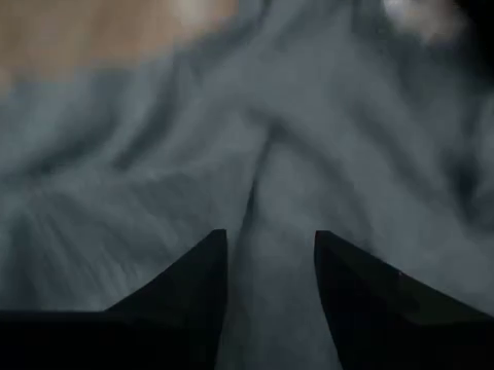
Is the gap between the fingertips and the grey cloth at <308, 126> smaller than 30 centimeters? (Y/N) Y
